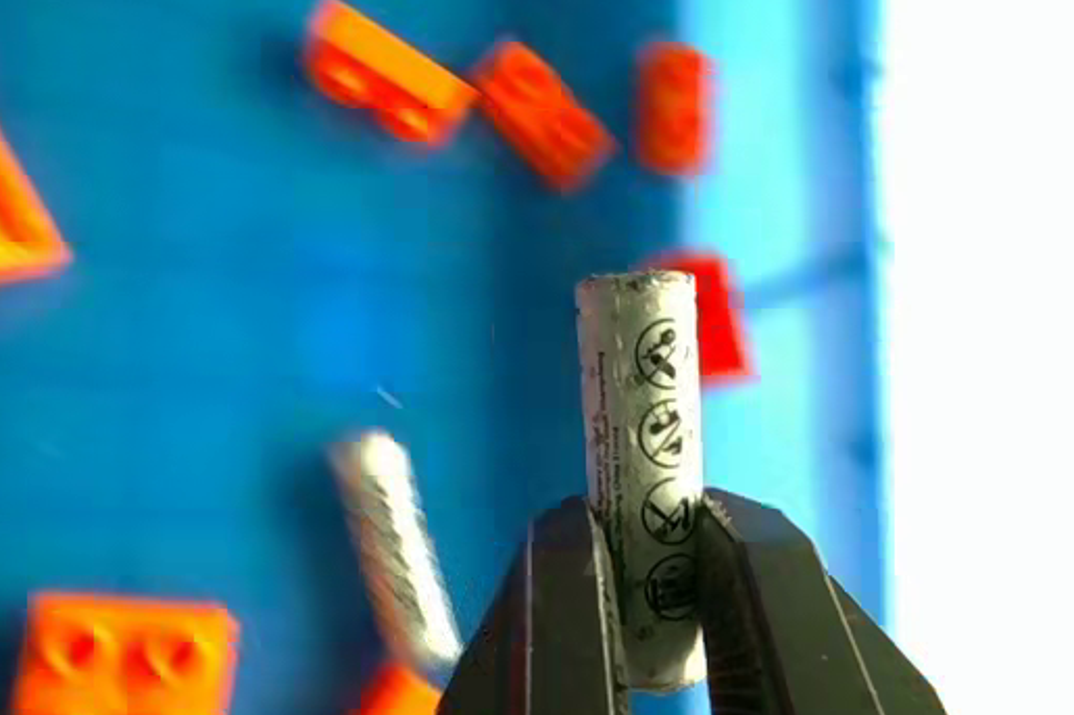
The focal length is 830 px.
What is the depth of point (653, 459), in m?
0.091
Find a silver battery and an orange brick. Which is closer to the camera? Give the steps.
Silver battery: at (637, 317), depth ~ 8.8 cm
Orange brick: at (530, 105), depth ~ 18.5 cm
Compare the depths: 8.8 < 18.5
Closer: silver battery
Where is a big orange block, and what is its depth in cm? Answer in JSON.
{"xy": [124, 688], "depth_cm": 13.3}
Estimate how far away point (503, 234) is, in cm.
18.4
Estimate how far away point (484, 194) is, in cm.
18.3
